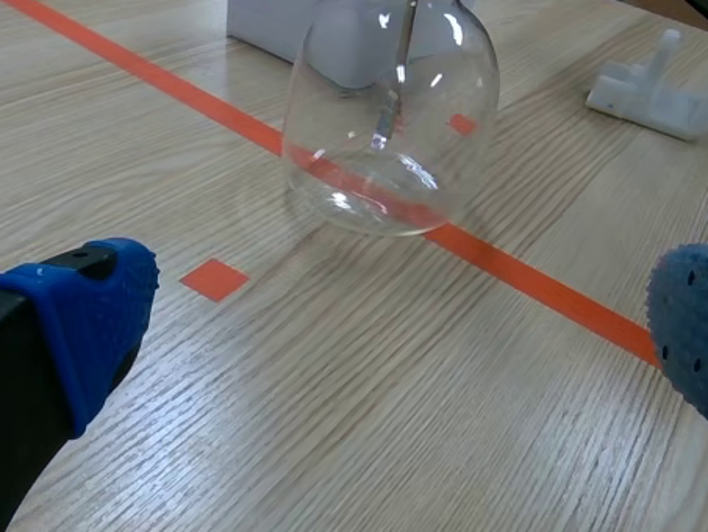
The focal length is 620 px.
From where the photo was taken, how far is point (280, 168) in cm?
31.7

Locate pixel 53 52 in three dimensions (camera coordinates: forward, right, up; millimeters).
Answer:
(373, -184, 131)

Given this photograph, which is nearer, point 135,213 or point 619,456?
point 619,456

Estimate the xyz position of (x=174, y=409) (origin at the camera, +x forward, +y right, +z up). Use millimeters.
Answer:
(197, -58, -46)

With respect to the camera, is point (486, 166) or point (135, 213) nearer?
point (135, 213)

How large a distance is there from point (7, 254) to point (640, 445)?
0.25 m

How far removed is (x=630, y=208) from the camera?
0.35 meters

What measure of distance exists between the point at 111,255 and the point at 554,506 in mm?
162

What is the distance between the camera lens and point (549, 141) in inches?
15.60

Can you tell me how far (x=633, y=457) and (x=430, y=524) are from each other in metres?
0.08

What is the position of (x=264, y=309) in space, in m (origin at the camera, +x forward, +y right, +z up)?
(0.239, -0.035, -0.017)

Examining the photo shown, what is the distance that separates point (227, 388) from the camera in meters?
0.21

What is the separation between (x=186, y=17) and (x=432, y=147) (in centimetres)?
28.8

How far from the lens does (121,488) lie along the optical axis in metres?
0.17

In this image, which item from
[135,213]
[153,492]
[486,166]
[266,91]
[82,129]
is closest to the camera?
[153,492]

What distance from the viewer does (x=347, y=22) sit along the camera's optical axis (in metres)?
0.24

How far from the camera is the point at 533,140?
0.39 metres

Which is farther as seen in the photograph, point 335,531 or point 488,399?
point 488,399

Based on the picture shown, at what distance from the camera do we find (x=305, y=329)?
0.769ft

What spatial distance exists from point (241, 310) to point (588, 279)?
163 millimetres

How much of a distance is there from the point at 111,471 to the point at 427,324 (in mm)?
129

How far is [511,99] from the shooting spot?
437 mm

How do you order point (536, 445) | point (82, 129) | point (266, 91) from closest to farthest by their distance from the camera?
point (536, 445) < point (82, 129) < point (266, 91)
